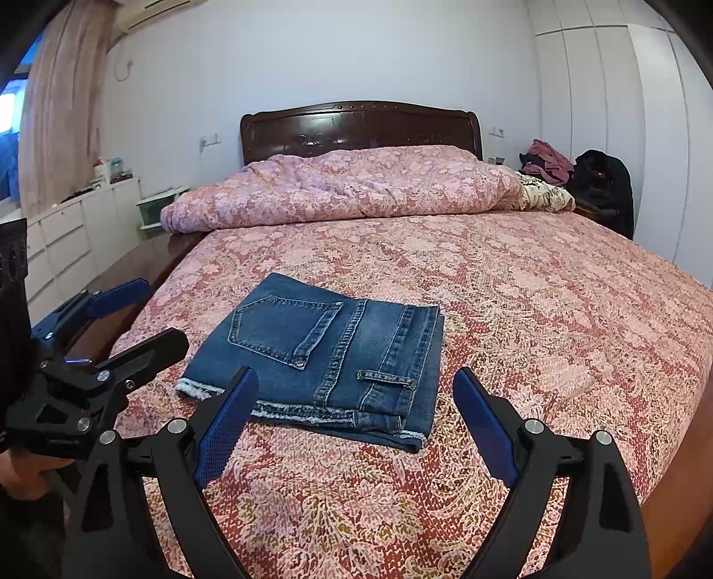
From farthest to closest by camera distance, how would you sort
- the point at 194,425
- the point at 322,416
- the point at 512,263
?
the point at 512,263
the point at 322,416
the point at 194,425

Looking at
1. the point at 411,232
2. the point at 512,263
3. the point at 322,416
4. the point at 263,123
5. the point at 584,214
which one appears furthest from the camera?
the point at 263,123

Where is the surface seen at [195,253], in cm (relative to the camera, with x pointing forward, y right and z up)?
(64.1, -43.3, 12.0)

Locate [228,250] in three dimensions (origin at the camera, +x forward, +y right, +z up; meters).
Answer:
(0.641, -0.326, 0.121)

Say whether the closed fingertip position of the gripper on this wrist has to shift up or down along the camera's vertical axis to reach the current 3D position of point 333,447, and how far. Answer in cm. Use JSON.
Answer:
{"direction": "down", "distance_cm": 8.8}

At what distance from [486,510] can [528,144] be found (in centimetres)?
289.8

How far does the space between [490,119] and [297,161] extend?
1766 mm

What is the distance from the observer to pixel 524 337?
0.988 ft

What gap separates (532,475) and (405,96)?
7.431ft

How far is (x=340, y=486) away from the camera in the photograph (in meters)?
0.174

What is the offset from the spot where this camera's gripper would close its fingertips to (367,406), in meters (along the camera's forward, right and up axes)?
(0.090, 0.008, -0.055)

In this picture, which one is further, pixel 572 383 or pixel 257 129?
pixel 257 129

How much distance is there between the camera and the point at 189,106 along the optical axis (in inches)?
55.11

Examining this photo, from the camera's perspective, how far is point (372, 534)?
0.452 feet

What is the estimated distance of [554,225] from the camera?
2.614 ft

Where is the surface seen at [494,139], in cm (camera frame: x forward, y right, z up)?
(190.8, 120.5, 139.2)

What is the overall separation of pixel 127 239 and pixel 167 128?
902 mm

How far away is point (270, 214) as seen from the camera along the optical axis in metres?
0.806

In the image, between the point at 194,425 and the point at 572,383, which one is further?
the point at 572,383

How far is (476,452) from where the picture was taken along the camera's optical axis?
0.190m

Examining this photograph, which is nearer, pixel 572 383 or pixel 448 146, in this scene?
pixel 572 383

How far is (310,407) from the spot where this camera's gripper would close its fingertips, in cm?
11.9

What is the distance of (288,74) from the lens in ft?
4.762

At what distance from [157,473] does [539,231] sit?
37.86 inches

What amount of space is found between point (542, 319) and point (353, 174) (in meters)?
1.200

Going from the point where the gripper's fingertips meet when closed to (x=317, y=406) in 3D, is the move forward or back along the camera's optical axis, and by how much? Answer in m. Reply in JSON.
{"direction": "forward", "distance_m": 0.094}

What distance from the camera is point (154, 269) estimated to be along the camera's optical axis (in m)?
0.581
